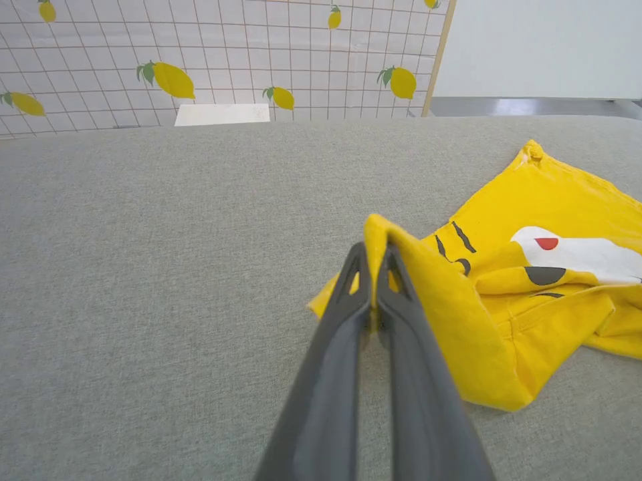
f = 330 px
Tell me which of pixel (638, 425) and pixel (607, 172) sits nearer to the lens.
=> Pixel (638, 425)
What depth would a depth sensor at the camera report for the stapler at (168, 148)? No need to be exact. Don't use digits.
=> No stapler in view
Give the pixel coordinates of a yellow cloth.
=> (537, 220)
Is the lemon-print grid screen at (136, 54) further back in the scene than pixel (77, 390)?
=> Yes
